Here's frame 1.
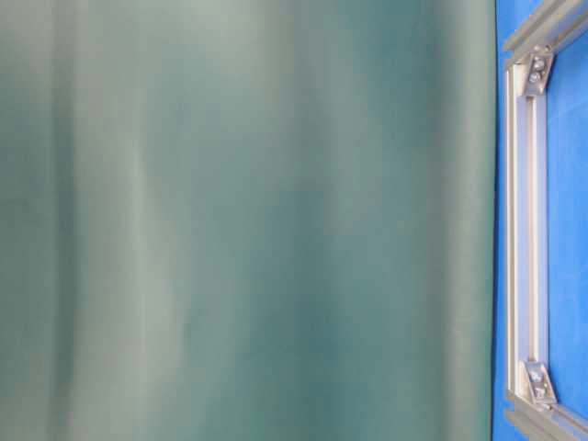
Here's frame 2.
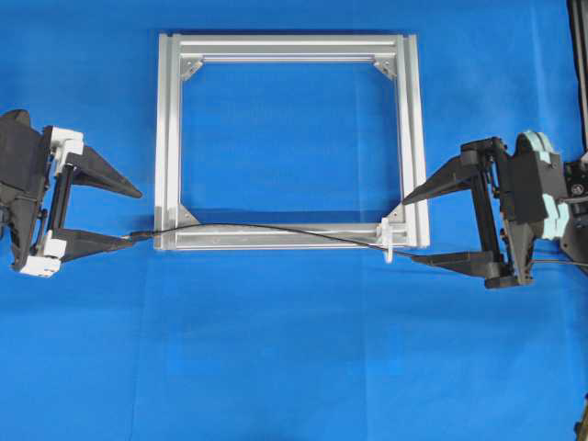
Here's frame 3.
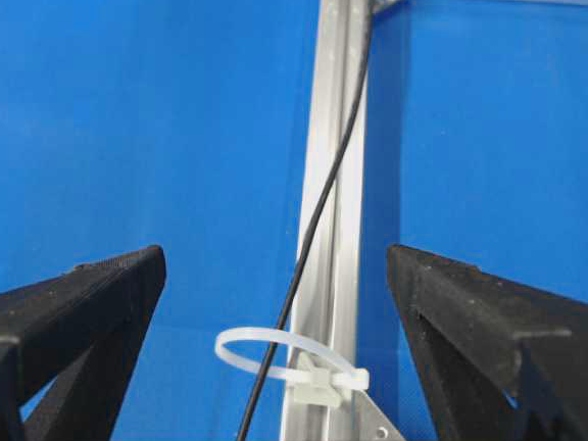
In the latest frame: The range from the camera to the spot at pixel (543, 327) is 89 mm.
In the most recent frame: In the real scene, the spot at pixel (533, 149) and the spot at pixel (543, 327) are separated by 307 mm, point to point.
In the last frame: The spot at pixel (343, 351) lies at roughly 285 mm from the camera.
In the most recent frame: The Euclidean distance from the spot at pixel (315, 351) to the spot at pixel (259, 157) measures 157 mm.
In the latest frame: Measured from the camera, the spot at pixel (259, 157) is 368 mm away.
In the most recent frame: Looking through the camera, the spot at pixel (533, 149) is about 374 mm away.
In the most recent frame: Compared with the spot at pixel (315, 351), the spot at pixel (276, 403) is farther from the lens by 64 mm.
